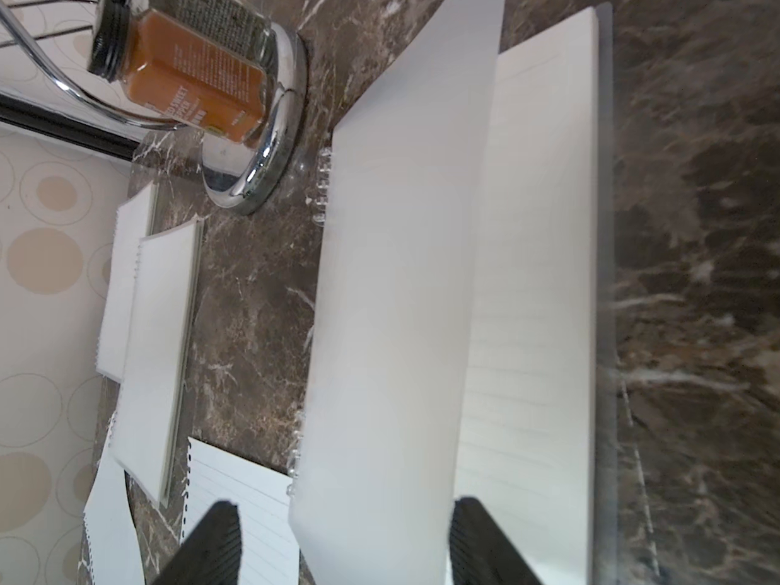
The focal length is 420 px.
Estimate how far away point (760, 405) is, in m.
0.107
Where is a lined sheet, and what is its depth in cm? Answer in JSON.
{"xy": [526, 296], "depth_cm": 15.7}
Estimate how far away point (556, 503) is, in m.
0.139
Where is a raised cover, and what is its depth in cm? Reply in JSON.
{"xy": [396, 328], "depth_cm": 20.1}
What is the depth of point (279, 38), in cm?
31.5
